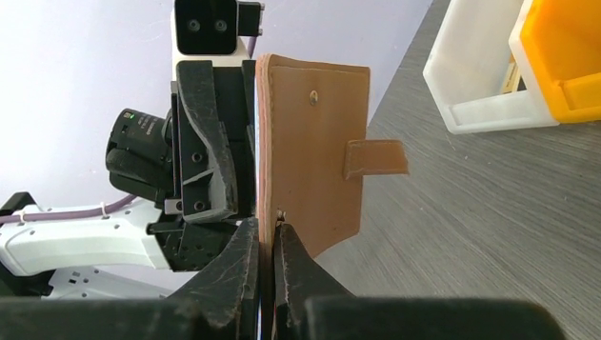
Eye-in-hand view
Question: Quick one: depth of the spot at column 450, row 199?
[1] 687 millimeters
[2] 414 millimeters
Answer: 2

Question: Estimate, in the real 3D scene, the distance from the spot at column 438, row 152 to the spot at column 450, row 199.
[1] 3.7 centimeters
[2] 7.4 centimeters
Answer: 2

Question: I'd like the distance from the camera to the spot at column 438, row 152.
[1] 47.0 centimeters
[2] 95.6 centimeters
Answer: 1

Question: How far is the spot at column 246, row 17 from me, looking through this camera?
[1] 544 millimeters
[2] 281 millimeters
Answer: 2

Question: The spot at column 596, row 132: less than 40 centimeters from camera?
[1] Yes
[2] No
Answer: 1

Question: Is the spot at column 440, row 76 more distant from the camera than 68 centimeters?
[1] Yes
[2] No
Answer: 2

